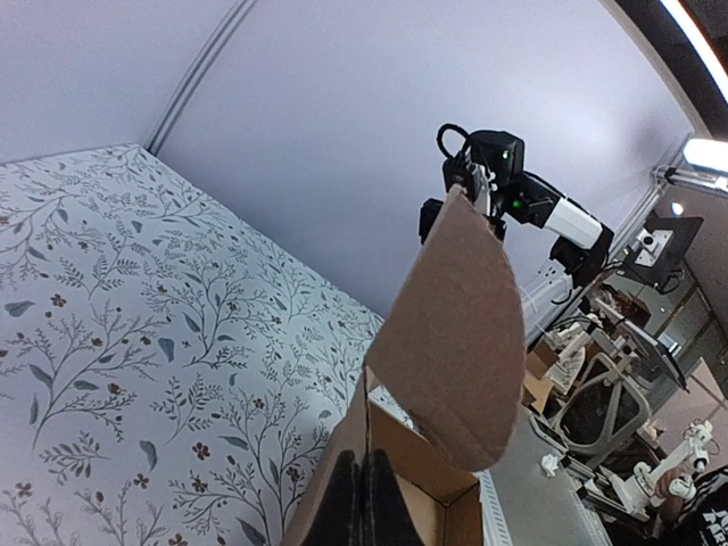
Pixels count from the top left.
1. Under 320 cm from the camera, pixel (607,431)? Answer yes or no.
yes
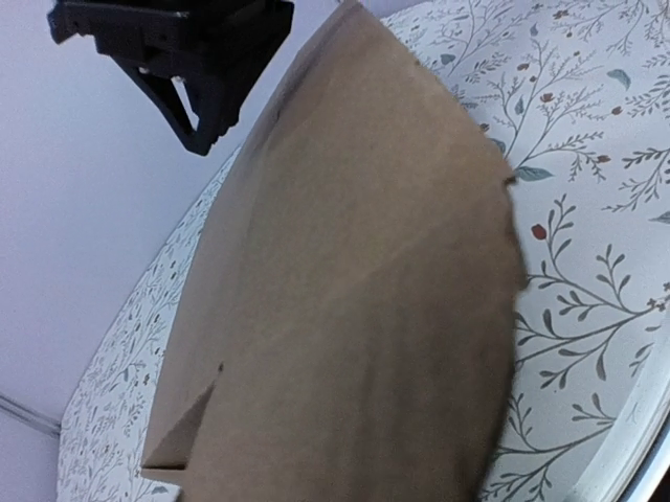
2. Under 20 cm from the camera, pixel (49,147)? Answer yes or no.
no
